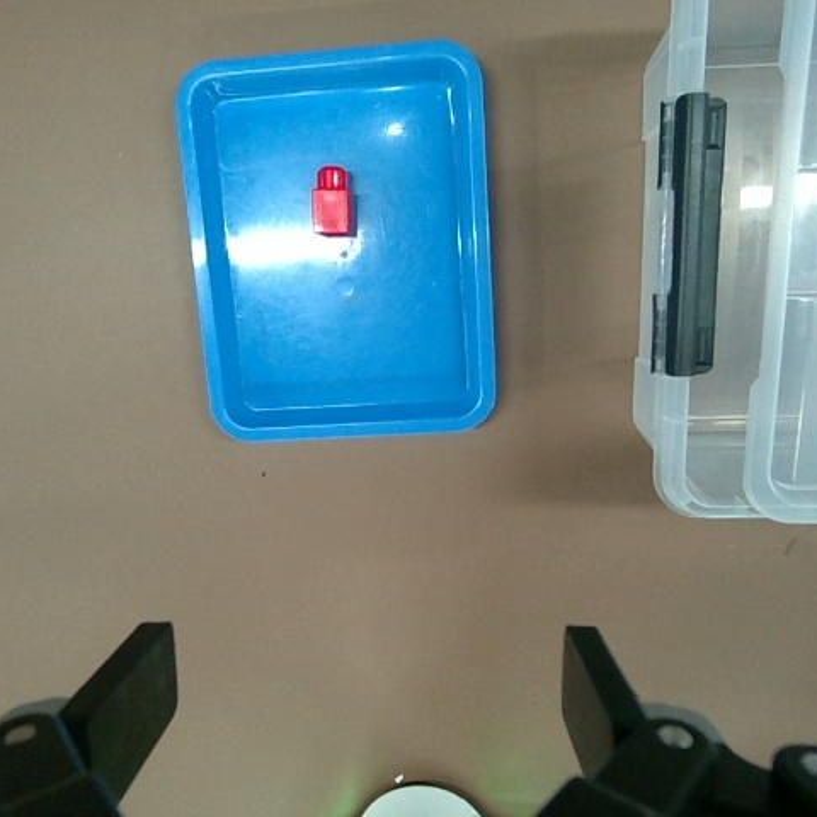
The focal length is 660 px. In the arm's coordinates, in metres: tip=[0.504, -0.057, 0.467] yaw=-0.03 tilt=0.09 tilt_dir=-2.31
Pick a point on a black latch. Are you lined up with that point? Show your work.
Black latch: at (691, 234)
Where the gripper would land: (427, 406)
Offset right in the picture ≈ 0.177 m
Offset up in the picture ≈ 0.134 m
Picture right, in the arm's axes = (cos(yaw), sin(yaw)) = (cos(-0.03), sin(-0.03)) = (1.000, -0.030)
Picture up, in the arm's axes = (-sin(yaw), cos(yaw)) = (0.030, 1.000)
Move = offset right · picture right + offset up · picture up = 0.177 · (1.000, -0.030) + 0.134 · (0.030, 1.000) = (0.181, 0.129) m
New position = tip + move = (0.504, -0.057) + (0.181, 0.129) = (0.685, 0.072) m
Length of the move = √(0.181² + 0.129²) = 0.222 m
Lined up (within 0.02 m)? 0.222 ≥ 0.02, so no
